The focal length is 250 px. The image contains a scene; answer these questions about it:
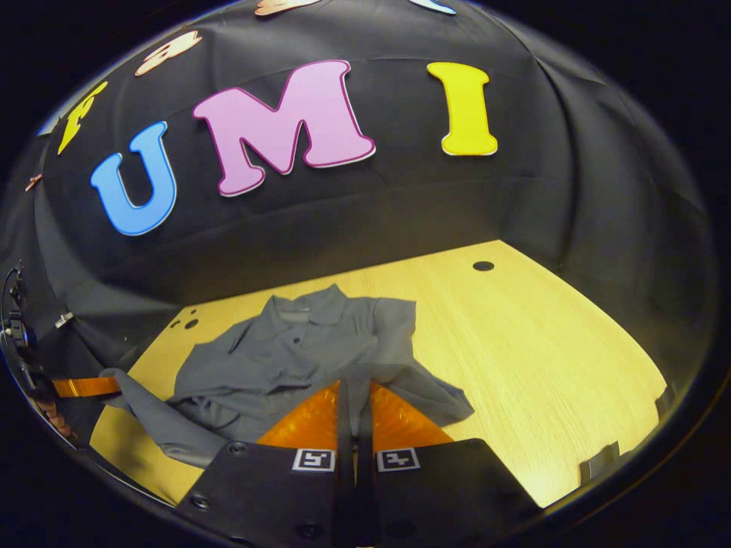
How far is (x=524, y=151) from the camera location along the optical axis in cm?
47.0

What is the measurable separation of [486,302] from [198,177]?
2.202ft

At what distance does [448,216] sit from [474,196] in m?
0.094

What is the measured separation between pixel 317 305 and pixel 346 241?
192 mm

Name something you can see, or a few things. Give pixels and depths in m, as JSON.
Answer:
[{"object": "shirt", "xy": [289, 350], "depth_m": 0.403}]

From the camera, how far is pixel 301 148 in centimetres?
42.2

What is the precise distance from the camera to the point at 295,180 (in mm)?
466

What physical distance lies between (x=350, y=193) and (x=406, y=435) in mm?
512

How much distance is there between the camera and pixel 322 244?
0.589m

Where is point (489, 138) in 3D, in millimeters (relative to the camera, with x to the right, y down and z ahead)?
(303, -368, 445)

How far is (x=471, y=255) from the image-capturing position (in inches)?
23.74

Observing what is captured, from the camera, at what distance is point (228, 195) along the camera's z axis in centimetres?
45.7

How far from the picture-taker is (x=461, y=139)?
446 millimetres

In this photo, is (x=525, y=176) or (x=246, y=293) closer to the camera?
(x=525, y=176)

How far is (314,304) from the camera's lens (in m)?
0.532

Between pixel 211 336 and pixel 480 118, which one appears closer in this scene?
pixel 480 118

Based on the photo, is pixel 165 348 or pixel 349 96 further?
pixel 165 348

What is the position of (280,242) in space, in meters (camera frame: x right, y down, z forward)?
(-0.205, -0.088, 0.565)
